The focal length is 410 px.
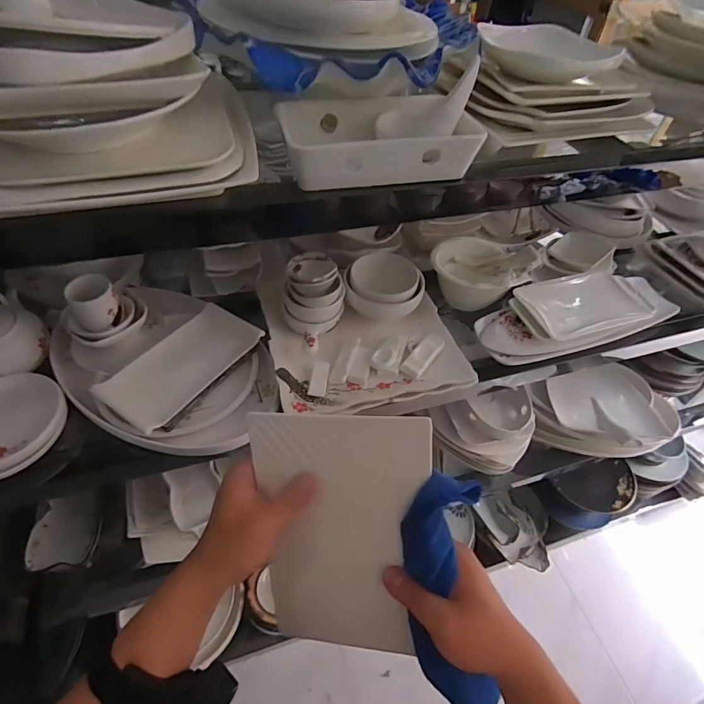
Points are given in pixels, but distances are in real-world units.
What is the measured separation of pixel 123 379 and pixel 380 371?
0.424 metres

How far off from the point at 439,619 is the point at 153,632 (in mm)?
220

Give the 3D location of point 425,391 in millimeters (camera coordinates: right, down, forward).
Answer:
(125, 68, 697)

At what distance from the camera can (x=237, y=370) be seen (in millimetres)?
710

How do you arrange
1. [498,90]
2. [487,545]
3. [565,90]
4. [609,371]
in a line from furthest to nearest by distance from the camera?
1. [487,545]
2. [609,371]
3. [565,90]
4. [498,90]

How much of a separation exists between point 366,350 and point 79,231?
4.023ft

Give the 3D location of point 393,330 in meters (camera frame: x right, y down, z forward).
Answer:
(0.077, -0.039, 0.754)

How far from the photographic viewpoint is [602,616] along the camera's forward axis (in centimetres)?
147.4

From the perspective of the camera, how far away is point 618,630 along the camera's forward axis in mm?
1429

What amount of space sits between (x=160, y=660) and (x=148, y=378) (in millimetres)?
464

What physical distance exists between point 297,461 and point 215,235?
2.957 feet

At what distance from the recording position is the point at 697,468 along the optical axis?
59.53 inches

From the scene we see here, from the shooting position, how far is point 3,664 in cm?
108.4

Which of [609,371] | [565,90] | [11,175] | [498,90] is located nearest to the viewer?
[11,175]

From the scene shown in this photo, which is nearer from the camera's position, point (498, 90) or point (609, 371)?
point (498, 90)

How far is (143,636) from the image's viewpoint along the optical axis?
31.0 cm

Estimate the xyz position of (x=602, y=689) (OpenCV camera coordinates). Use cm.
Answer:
(72.9, 98.4, 119.7)

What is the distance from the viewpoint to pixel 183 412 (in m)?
0.641

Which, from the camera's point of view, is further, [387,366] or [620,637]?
[620,637]

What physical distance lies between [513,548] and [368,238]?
110.9 cm

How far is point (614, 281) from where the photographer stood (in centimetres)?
92.0

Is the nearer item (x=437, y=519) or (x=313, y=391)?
(x=437, y=519)

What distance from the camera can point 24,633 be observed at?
2.717ft
